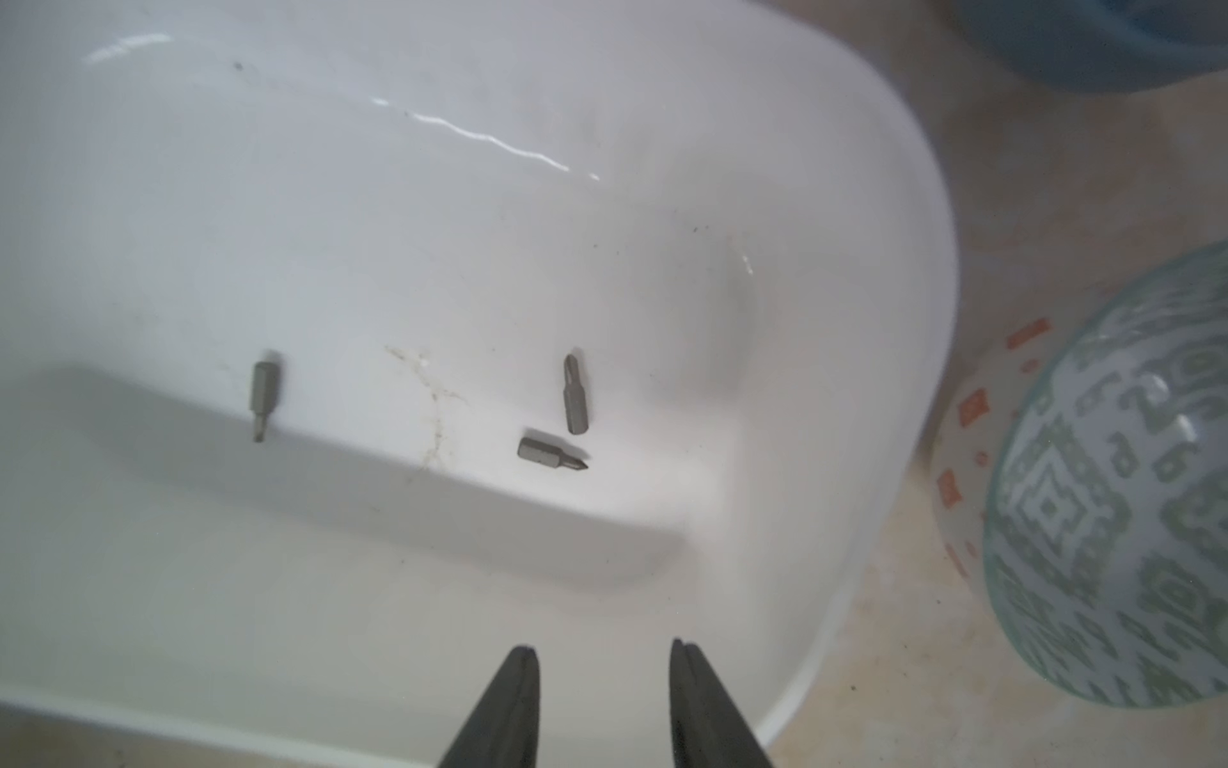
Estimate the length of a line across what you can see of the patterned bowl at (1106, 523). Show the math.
Actual size ≈ 10.7 cm
Edges: (1105, 307), (1105, 703)
Size in pixels = 703 - 307 = 396 px
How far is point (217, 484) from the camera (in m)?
0.152
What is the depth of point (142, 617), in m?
0.109
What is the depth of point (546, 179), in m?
0.139
